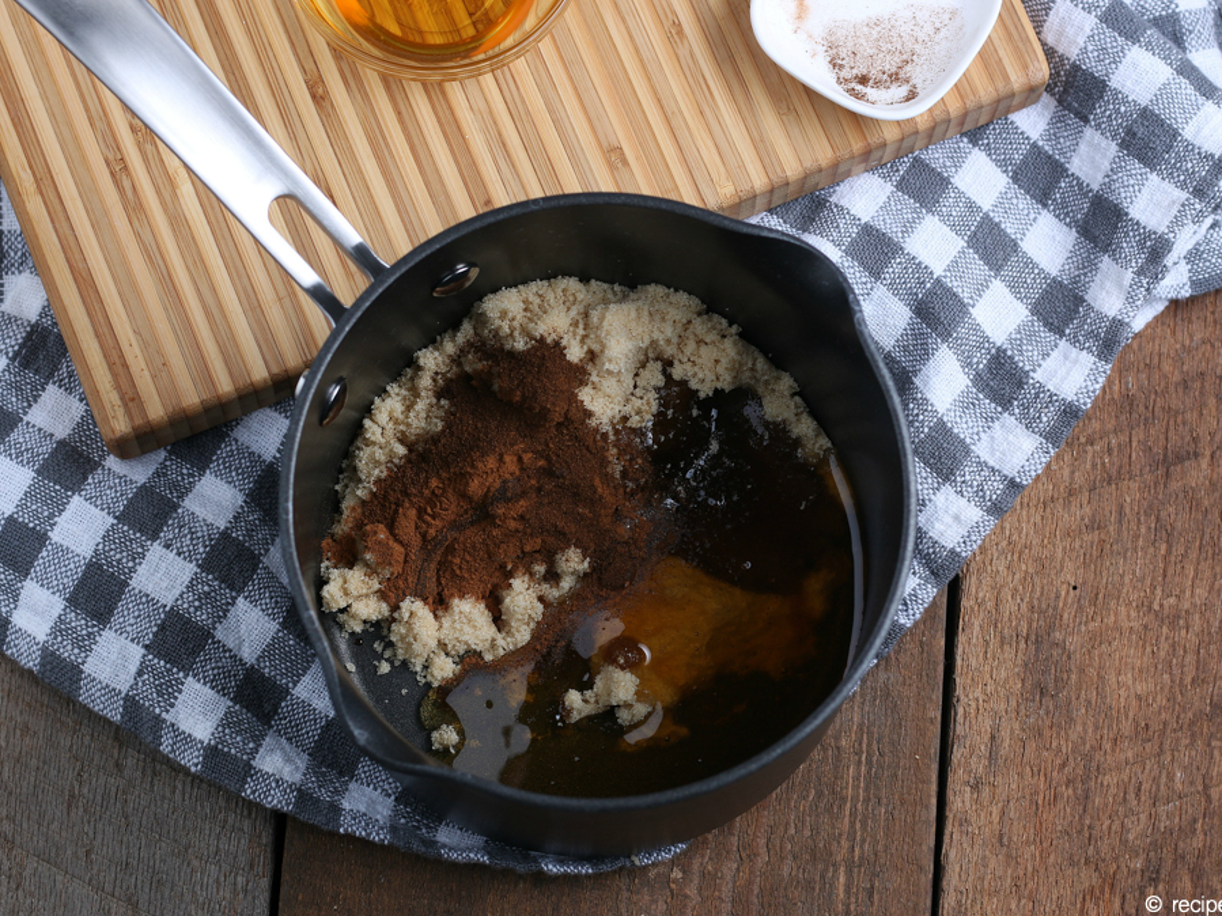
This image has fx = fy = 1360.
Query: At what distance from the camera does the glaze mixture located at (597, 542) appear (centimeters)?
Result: 37.7 cm.
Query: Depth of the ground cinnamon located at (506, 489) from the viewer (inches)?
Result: 14.7 in.
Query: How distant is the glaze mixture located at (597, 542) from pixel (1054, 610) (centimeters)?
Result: Approximately 15.2 cm.
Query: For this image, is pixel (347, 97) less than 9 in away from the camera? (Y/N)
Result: N
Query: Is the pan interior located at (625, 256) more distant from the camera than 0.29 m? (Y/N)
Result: Y
